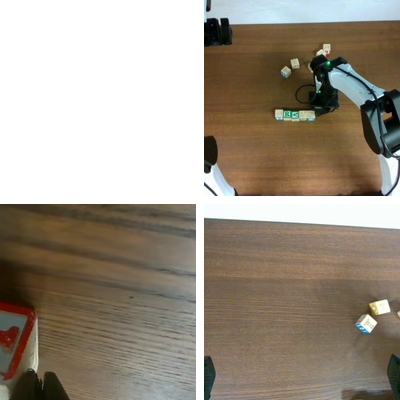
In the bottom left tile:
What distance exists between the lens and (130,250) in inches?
3.14

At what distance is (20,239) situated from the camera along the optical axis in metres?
0.080

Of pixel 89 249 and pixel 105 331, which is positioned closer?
pixel 89 249

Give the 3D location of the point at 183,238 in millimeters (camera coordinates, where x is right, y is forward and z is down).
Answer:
(21, 76, -16)

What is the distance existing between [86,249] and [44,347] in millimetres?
50

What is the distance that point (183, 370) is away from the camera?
0.113 meters

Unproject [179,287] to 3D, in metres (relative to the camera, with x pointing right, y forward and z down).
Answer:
(0.022, 0.087, -0.004)

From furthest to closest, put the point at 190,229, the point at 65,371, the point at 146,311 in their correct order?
the point at 65,371 > the point at 146,311 > the point at 190,229

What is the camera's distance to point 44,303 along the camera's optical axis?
9.7 centimetres

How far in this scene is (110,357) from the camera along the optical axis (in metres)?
0.113

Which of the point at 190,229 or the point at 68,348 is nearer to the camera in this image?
the point at 190,229

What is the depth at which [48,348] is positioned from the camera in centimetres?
11.4

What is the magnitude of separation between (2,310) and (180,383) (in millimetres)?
71

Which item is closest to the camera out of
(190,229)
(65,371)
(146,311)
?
(190,229)

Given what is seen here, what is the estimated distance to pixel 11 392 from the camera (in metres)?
0.084

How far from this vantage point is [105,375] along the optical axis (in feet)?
0.397

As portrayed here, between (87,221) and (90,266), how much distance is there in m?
0.015

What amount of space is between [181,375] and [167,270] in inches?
1.89

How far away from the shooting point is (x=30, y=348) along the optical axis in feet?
0.323

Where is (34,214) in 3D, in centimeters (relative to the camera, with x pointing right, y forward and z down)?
(-1.7, 7.4, -2.3)

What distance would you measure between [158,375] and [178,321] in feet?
0.097
